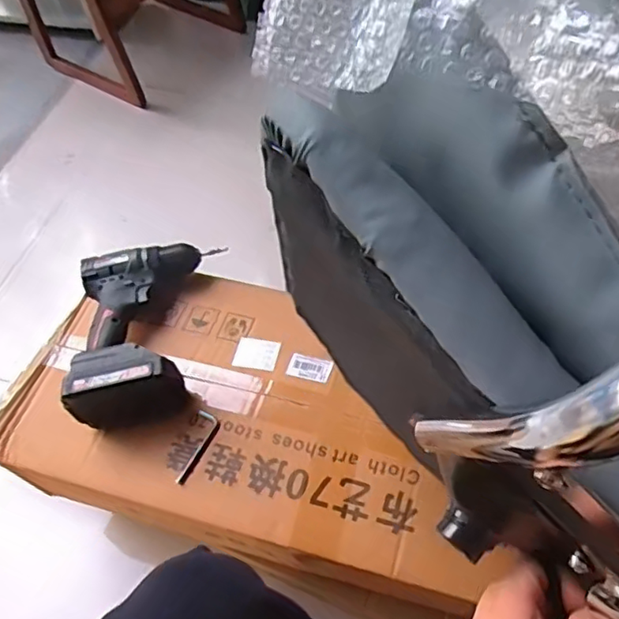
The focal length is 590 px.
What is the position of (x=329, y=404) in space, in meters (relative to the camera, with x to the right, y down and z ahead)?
(0.023, 0.107, 0.656)

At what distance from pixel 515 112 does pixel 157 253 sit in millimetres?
608

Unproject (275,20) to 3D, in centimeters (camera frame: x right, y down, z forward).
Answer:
(-1.4, -12.3, 26.1)

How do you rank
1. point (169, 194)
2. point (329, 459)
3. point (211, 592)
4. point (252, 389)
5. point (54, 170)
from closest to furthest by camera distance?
1. point (211, 592)
2. point (329, 459)
3. point (252, 389)
4. point (54, 170)
5. point (169, 194)

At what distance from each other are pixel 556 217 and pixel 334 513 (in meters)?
0.461

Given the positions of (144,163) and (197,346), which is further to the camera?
(144,163)

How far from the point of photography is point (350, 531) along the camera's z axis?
1.916 feet

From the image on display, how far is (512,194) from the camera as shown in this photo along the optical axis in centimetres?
21.3

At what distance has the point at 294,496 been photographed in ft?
2.005

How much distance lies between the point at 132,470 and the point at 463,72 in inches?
22.98

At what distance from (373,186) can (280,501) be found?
1.539 feet

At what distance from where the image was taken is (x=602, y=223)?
19.9cm

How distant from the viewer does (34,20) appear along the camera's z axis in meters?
1.459

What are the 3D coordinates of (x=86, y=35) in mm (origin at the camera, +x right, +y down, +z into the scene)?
(-554, -684, 1578)

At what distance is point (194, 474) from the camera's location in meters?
0.637

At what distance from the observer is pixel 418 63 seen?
19.3cm

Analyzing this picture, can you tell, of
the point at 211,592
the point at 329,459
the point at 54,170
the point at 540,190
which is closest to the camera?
the point at 540,190

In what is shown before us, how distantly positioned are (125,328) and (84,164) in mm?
879

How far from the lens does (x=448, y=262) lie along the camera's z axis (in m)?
0.207

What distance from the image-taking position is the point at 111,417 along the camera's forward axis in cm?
65.7

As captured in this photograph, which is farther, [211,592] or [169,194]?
[169,194]

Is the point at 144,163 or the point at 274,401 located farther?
the point at 144,163

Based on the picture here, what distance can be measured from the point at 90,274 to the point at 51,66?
1008 millimetres
